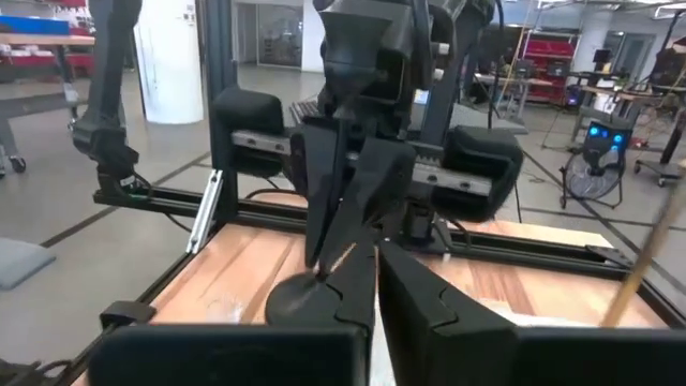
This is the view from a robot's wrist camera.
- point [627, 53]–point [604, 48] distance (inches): 10.3
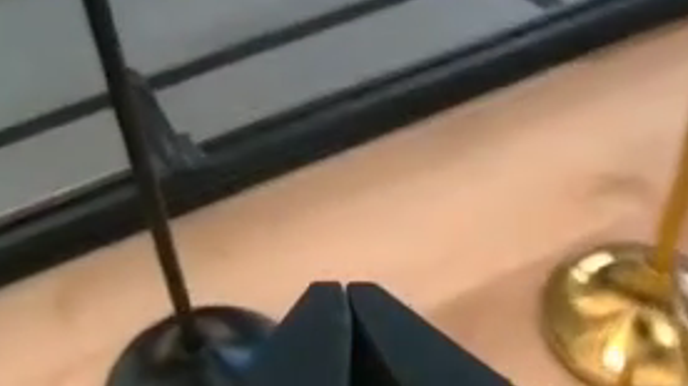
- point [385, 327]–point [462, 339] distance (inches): 8.4
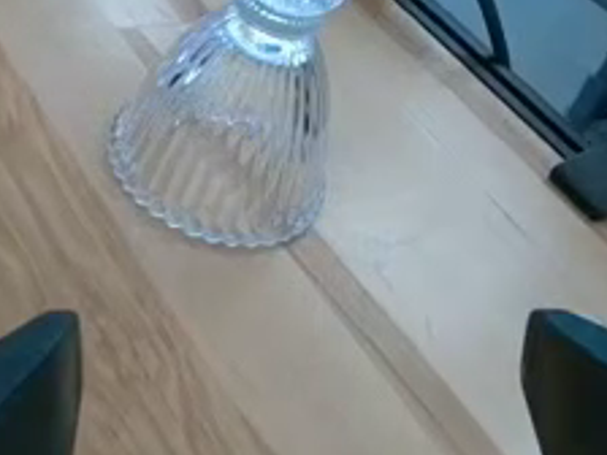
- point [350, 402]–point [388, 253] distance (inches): 2.5
